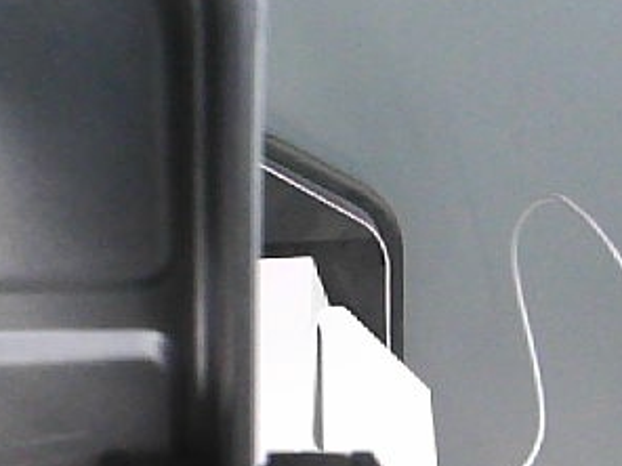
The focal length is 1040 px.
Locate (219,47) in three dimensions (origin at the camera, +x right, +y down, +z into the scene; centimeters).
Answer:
(-0.9, -1.8, 10.3)

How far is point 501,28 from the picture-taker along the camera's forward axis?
3.218 ft

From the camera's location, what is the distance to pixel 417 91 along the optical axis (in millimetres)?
1004

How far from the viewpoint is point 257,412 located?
11.2cm

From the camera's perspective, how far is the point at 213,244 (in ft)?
0.362

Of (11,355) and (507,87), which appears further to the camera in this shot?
(507,87)

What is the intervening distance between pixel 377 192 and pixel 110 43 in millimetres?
920

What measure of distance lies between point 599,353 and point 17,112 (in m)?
1.033

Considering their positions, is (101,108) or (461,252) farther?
(461,252)

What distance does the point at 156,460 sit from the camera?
0.355ft

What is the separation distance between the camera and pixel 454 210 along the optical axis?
1.034 m

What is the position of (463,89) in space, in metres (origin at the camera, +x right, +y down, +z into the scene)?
(0.144, -0.137, 1.004)

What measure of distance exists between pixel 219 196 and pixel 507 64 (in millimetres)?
916

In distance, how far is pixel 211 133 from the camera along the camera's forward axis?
4.19 inches

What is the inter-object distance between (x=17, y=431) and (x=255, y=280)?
0.105ft

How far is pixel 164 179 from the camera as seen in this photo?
0.110 m

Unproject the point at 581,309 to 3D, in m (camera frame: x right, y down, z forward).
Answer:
(0.267, 0.077, 1.061)

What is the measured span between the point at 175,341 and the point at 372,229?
2.886 ft

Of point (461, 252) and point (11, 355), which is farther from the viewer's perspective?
point (461, 252)

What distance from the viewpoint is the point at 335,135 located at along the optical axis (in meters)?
1.008
